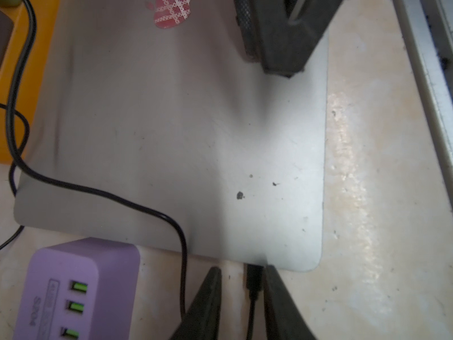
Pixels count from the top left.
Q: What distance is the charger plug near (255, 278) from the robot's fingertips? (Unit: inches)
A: about 0.6 inches
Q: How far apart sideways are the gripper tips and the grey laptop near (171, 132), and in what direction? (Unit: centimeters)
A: left: 4.3 centimeters
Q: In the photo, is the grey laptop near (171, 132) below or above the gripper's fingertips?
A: above
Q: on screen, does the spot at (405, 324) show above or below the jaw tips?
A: below
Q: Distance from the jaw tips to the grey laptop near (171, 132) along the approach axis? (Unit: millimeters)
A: about 55 millimeters
